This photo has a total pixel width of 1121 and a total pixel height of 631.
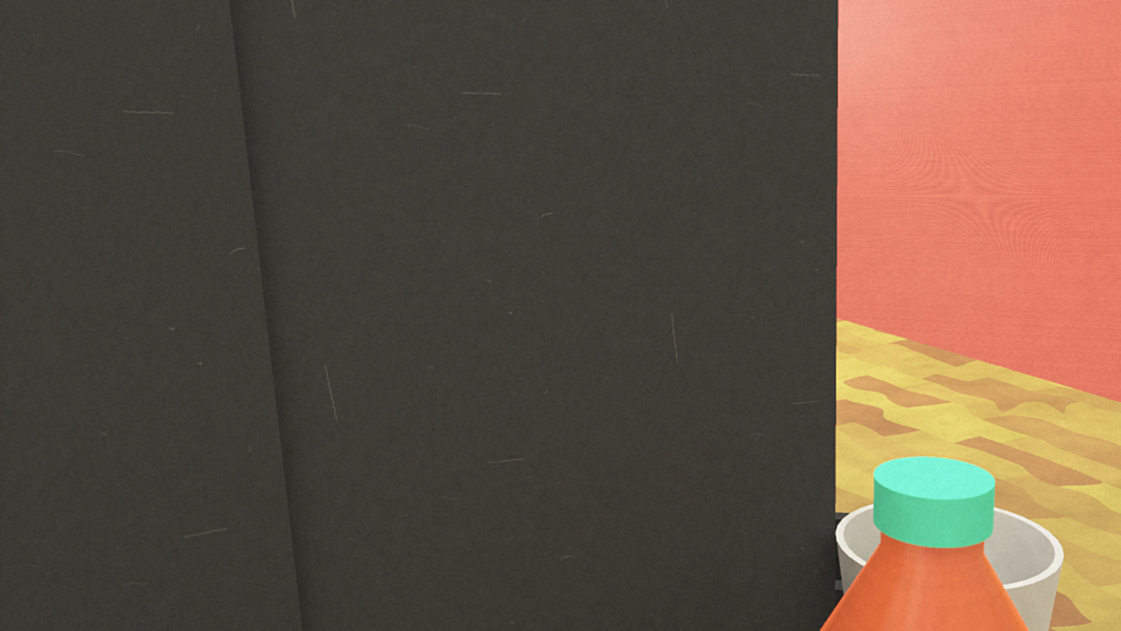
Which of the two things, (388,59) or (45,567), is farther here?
(388,59)

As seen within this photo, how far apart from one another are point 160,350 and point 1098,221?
3.310 m

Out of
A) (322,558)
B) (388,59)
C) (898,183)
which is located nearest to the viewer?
(388,59)

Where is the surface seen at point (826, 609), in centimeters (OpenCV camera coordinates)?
(11.5, 12.7, 45.3)

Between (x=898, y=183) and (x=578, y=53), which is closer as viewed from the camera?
(x=578, y=53)

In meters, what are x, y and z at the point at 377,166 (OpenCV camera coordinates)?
(-0.060, -0.049, 0.342)

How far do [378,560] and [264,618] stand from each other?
0.140ft

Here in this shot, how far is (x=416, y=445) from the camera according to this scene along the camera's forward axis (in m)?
0.365

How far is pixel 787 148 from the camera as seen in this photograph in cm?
40.3

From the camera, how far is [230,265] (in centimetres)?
32.3

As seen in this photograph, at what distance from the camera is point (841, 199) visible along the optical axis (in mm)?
3441

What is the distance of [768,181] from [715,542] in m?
0.146

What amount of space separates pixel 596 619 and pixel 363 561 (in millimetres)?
98

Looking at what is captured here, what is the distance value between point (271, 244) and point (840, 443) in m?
0.628

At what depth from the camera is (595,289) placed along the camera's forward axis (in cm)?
38.2

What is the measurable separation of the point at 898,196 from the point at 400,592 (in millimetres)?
3233

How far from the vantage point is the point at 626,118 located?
0.374m

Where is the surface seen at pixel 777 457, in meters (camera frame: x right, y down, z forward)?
(0.089, 0.058, 0.428)

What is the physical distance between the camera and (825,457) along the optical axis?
437 millimetres

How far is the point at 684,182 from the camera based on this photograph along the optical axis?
388mm

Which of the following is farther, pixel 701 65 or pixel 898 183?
pixel 898 183

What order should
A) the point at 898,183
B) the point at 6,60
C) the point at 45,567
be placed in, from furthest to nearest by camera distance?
the point at 898,183 > the point at 45,567 > the point at 6,60

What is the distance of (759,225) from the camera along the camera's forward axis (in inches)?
15.91
